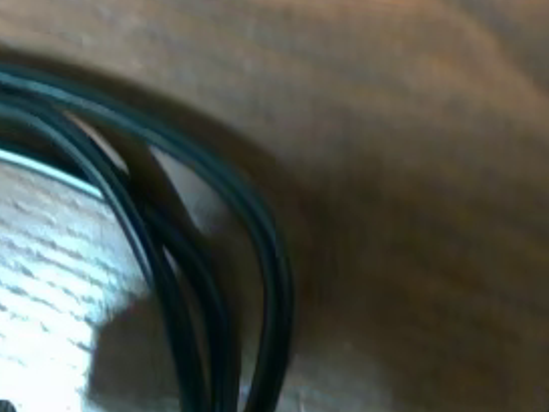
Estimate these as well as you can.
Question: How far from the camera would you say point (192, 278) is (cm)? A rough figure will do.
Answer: I'd estimate 11 centimetres.

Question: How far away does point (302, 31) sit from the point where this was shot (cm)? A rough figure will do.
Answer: I'd say 10 centimetres.

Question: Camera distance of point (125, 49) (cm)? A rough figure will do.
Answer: 11 centimetres from the camera.

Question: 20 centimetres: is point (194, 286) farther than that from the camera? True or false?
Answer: false

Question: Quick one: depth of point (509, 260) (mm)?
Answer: Looks like 104 millimetres.

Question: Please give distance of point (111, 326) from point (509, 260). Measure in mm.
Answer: It comes to 66 millimetres.

